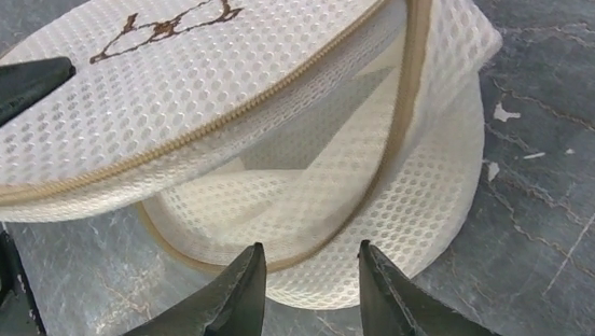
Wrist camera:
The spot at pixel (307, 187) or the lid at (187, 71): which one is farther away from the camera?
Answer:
The spot at pixel (307, 187), it's more distant.
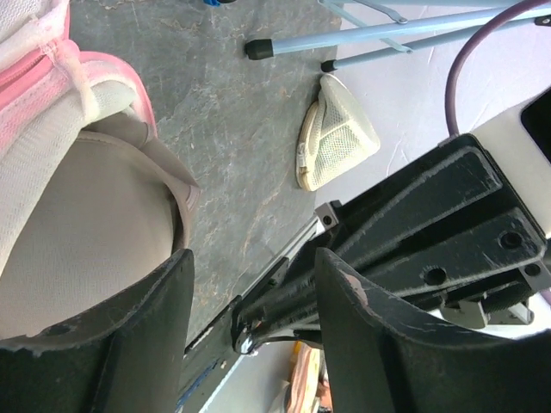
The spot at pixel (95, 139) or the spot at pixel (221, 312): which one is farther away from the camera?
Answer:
The spot at pixel (221, 312), it's more distant.
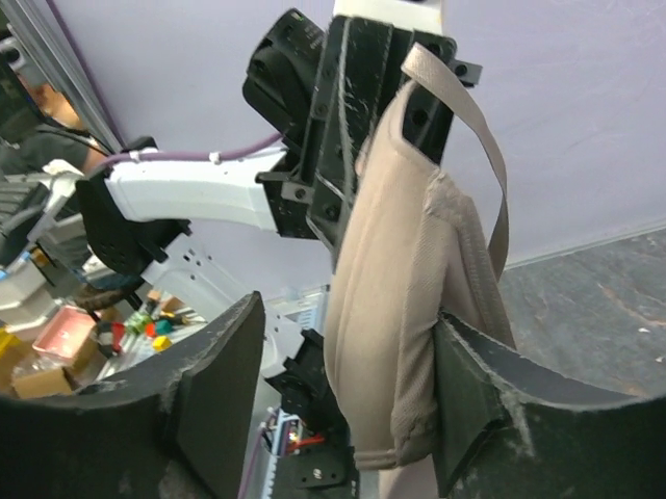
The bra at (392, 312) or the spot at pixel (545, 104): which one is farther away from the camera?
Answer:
The spot at pixel (545, 104), it's more distant.
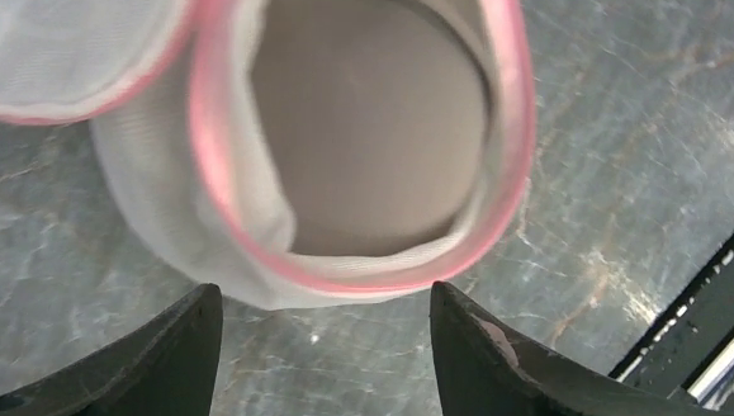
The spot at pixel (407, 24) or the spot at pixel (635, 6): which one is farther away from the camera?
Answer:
The spot at pixel (635, 6), it's more distant.
